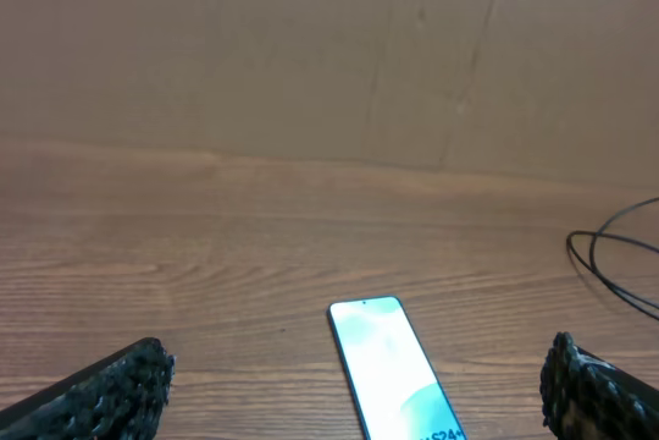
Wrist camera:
Q: how much do we translate the arm in the plane perpendicular to the gripper's axis to target the phone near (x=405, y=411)
Options: right 34mm / up 198mm | left 34mm / down 198mm | left 34mm / up 198mm | right 34mm / down 198mm
A: right 34mm / down 198mm
Q: Does the TCP fall short of the phone after 260mm along its heading?
Options: Yes | No
A: No
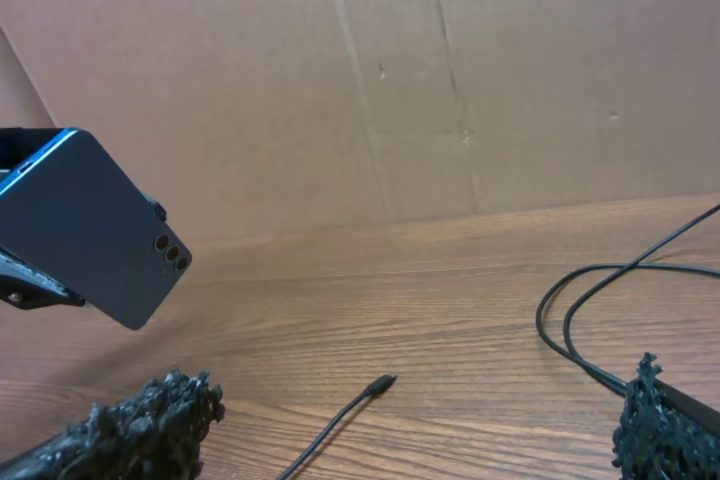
Q: Does the TCP fall short of the phone after 330mm along its heading?
Options: Yes | No
A: No
